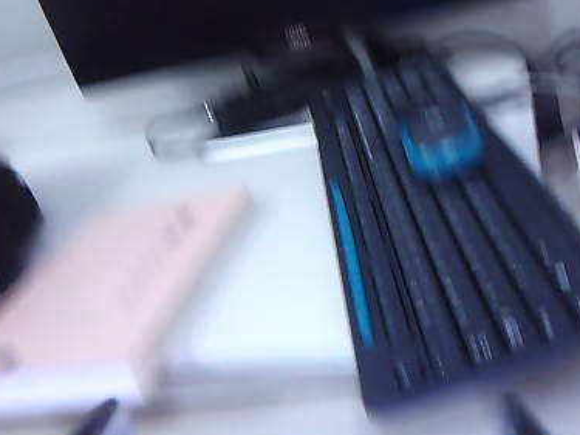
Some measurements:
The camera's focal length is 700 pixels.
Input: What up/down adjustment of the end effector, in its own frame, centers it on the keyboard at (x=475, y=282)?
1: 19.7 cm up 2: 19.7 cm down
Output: 2
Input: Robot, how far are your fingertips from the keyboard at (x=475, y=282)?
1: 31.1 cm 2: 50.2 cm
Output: 1
